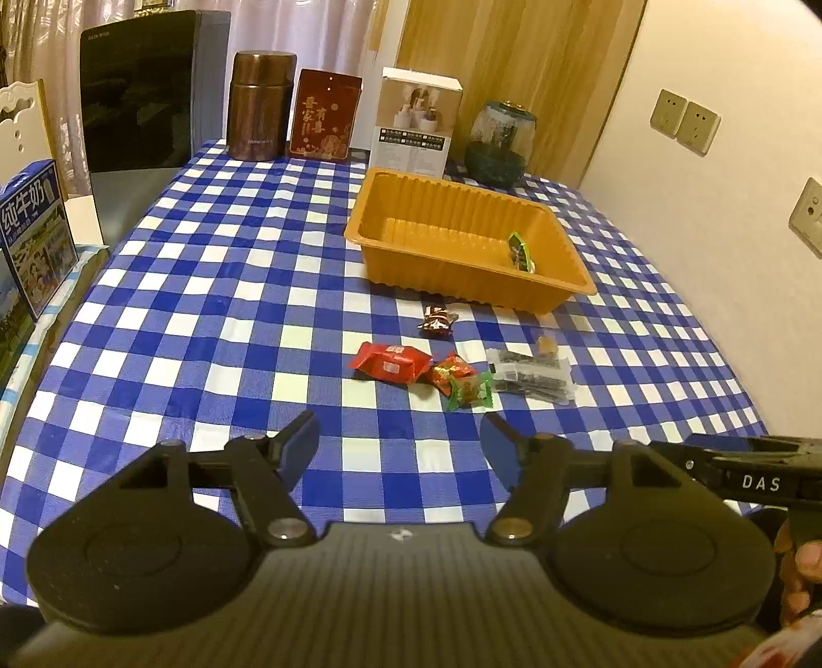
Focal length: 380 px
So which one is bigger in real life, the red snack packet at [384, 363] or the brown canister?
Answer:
The brown canister.
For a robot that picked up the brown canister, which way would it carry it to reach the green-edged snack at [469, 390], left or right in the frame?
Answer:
Right.
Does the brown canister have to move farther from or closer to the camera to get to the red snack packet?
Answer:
Closer.
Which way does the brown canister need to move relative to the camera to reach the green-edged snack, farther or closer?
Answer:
Closer.
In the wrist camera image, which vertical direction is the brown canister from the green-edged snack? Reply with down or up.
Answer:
Up.
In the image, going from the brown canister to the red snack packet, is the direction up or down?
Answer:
Down.
